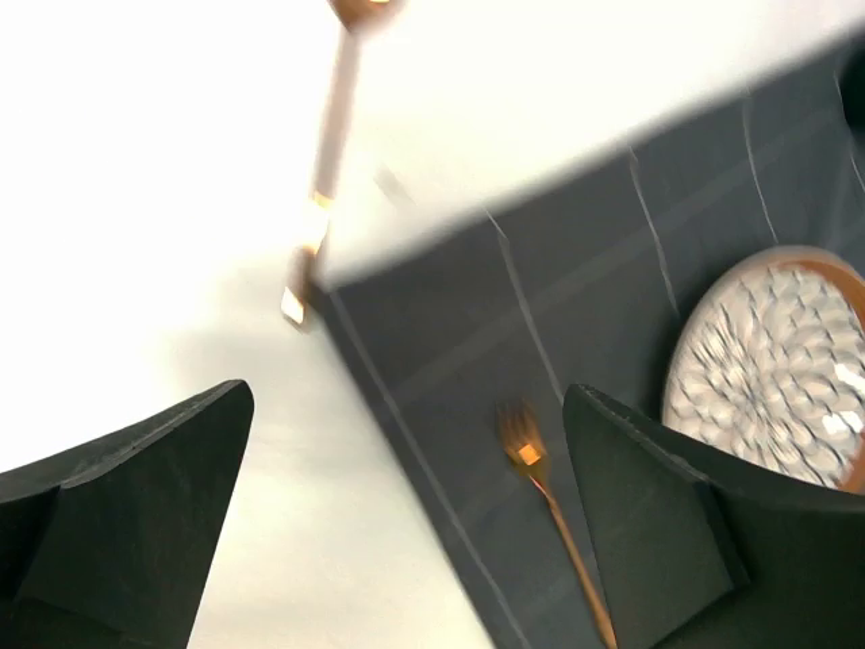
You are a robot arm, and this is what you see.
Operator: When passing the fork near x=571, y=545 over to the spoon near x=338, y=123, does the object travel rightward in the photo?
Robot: no
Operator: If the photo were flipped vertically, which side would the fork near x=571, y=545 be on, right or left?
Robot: right
